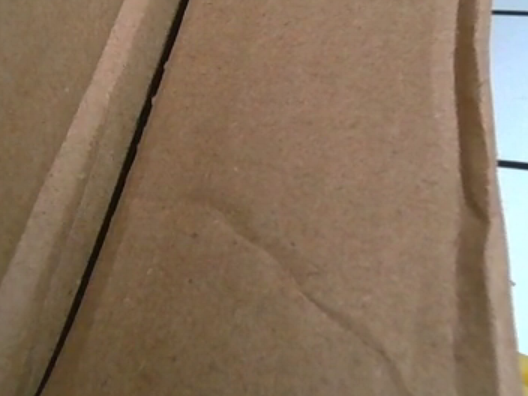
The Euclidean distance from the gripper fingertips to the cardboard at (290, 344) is 1.6 in.
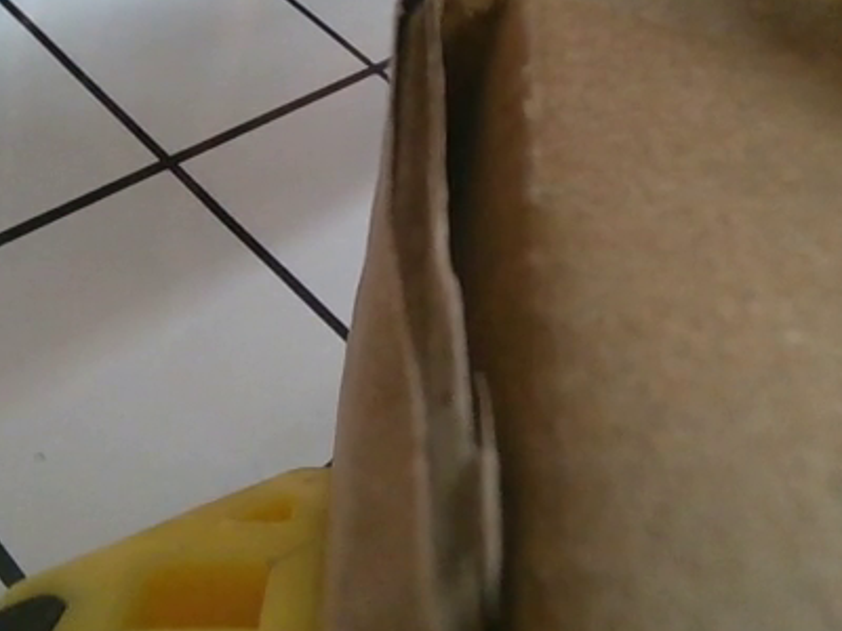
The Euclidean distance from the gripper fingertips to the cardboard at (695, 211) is 2.1 in.
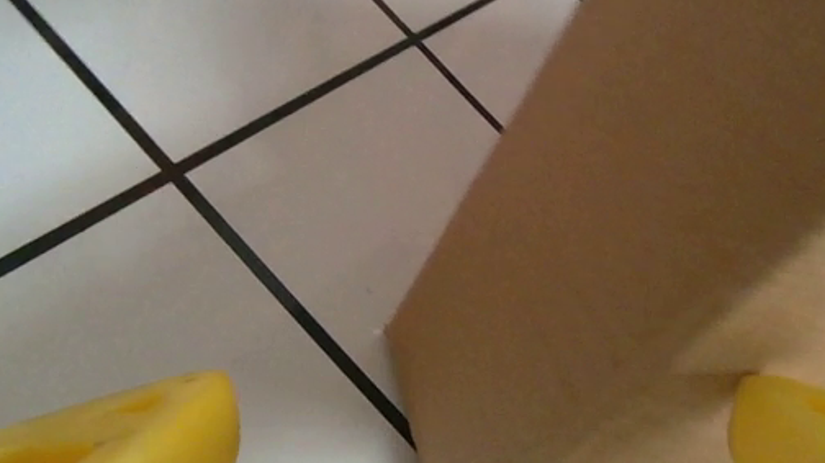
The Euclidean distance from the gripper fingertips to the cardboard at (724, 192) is 1.8 in.
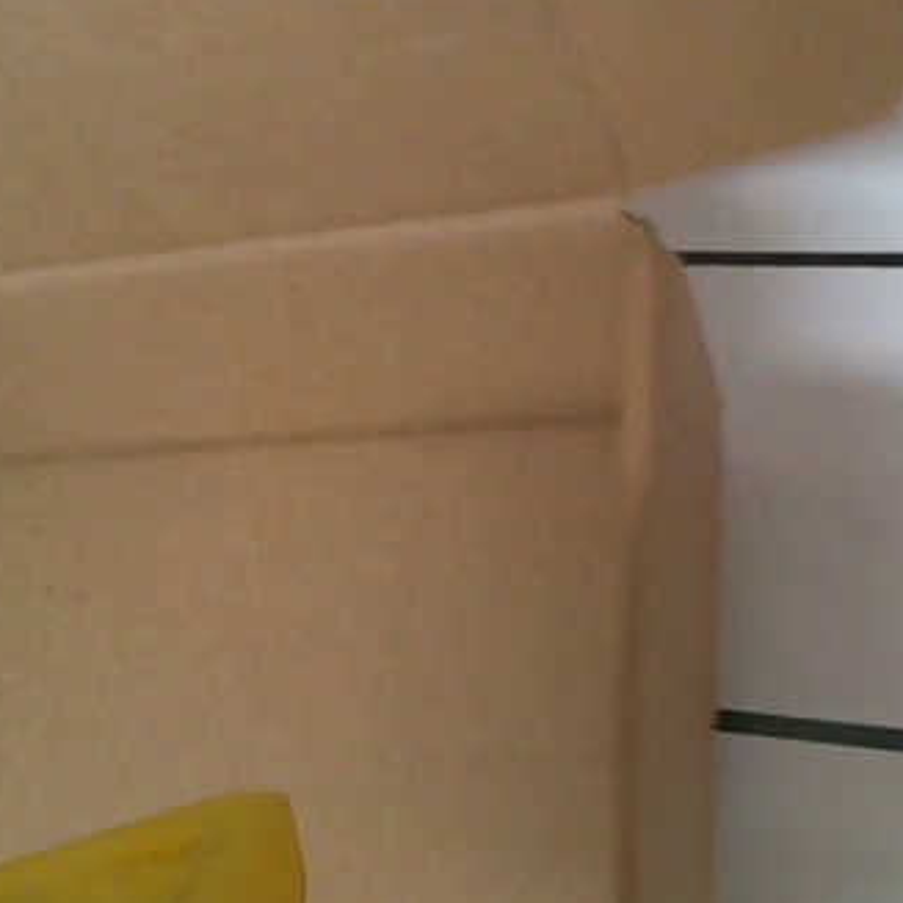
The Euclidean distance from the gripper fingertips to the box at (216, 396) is 6.3 in.
